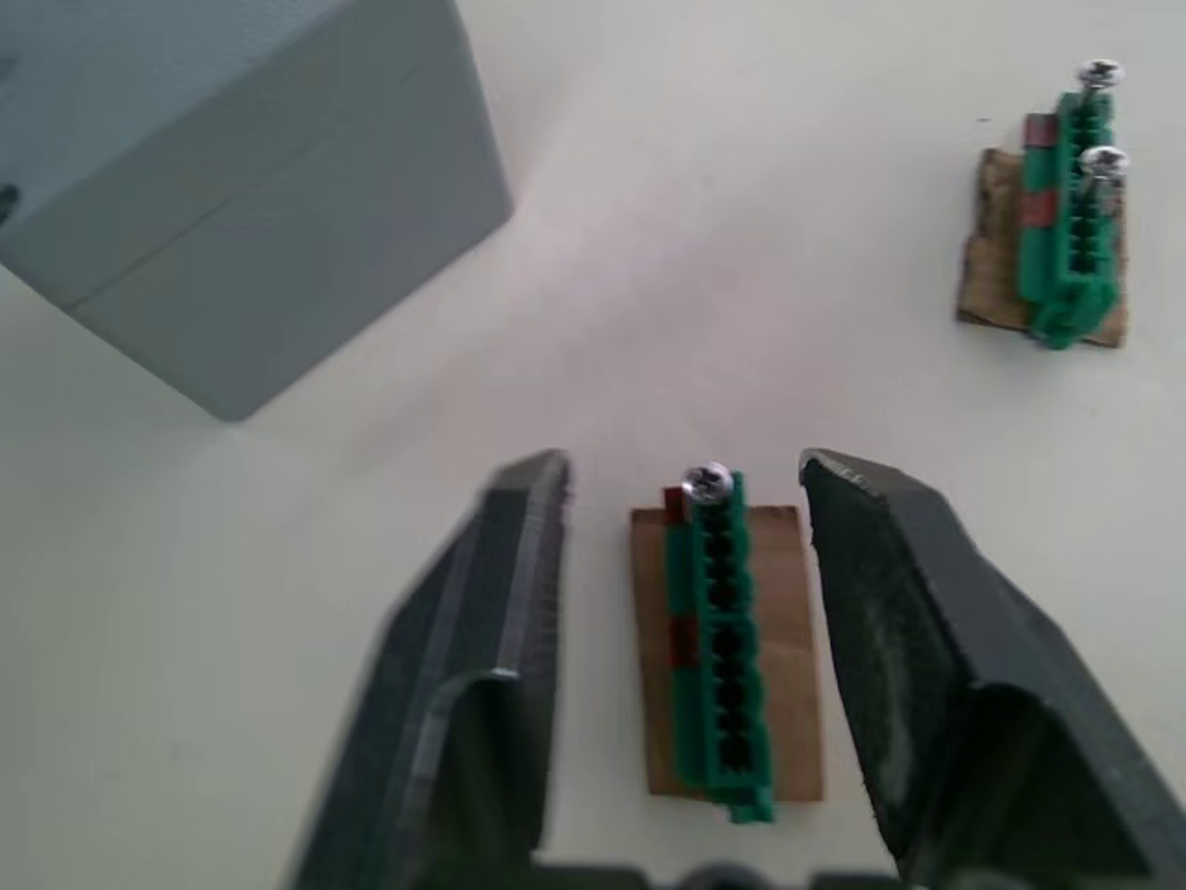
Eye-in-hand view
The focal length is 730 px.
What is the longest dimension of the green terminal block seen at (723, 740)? I'd say 4.7 centimeters.
